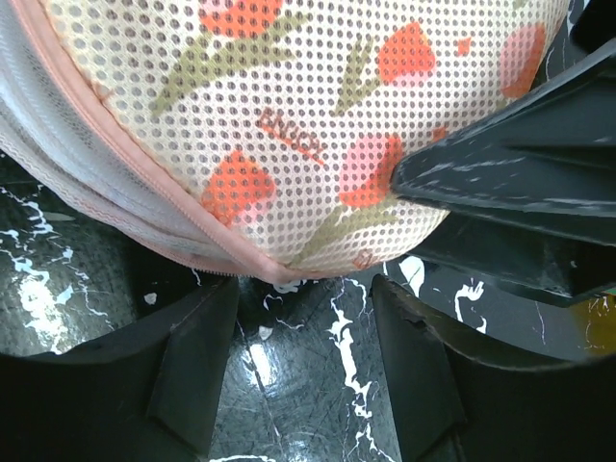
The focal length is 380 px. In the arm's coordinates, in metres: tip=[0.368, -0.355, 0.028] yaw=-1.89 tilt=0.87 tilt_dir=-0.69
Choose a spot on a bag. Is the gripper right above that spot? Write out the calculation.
Bag: pixel (236, 134)
Spot straight below the gripper: (291, 276)
Gap right in the image ~ -0.035 m
Gap up in the image ~ 0.048 m
Image right, in the arm's axes = (cos(yaw), sin(yaw)) = (cos(-1.89), sin(-1.89)) = (-0.314, -0.949)
Image up, in the arm's axes = (-sin(yaw), cos(yaw)) = (0.949, -0.314)
Move = gap right * image right + gap up * image up = -0.035 * (-0.314, -0.949) + 0.048 * (0.949, -0.314) = (0.057, 0.018) m
Target = tip + move = (0.368, -0.355) + (0.057, 0.018) = (0.425, -0.337) m
Distance to move = sqrt(0.057**2 + 0.018**2) = 0.060 m
Lined up (within 0.02 m)? 0.060 >= 0.02, so no
